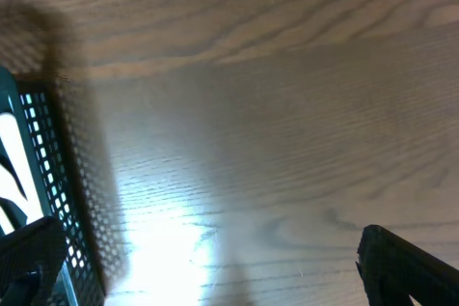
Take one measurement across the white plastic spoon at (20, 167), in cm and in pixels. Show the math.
True span ≈ 11.0 cm
Opposite edges: (2, 113), (36, 213)
Span in pixels = √((36 − 2)² + (213 − 113)²) = 106 px
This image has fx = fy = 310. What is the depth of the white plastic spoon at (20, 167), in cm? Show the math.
Distance = focal length × true span / span in pixels = 310 × 11.0 / 106 = 32.2 cm
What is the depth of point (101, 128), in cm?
33.2
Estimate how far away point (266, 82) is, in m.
0.329
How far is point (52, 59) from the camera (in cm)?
31.9
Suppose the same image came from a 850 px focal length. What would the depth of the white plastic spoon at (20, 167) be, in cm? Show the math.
Distance = focal length × true span / span in pixels = 850 × 11.0 / 106 = 88.2 cm
